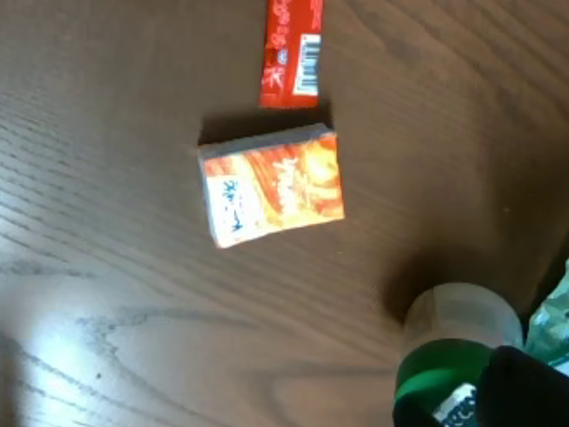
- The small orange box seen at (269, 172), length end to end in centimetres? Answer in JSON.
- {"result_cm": 7.3}
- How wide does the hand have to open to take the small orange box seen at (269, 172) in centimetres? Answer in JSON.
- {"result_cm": 5.2}
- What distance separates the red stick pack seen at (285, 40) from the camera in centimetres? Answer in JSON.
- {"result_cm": 29.8}
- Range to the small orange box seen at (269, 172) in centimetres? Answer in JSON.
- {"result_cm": 29.4}
